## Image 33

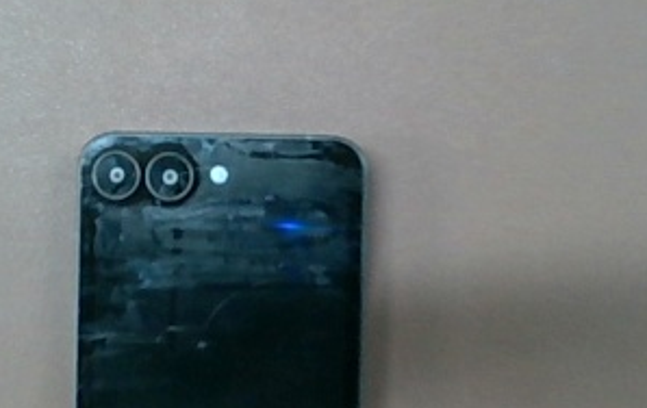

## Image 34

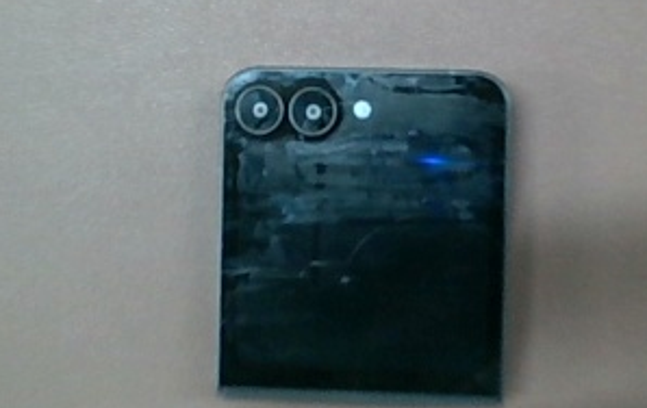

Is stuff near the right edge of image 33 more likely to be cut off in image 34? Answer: Yes.
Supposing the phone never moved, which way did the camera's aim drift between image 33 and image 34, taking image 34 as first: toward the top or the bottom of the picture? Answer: The top.
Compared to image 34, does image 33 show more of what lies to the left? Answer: No.
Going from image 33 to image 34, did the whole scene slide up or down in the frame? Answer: Up.
